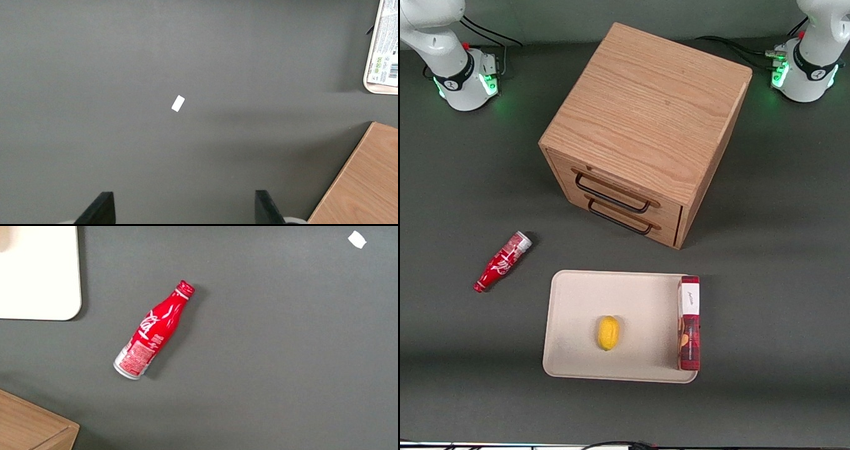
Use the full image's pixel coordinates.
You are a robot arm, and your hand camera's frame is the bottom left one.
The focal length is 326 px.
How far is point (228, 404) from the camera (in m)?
0.60
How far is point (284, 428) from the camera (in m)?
0.60
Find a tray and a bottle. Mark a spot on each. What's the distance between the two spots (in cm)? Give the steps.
Tray: at (31, 263), depth ≈ 56.0 cm
Bottle: at (153, 331), depth ≈ 52.8 cm
Offset in the image plane ≈ 25.5 cm
Depth offset = 56.0 - 52.8 = 3.2 cm
Total distance = √(offset in the image plane² + depth offset²) = √(25.5² + 3.2²) = 25.7 cm
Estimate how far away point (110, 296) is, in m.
0.57
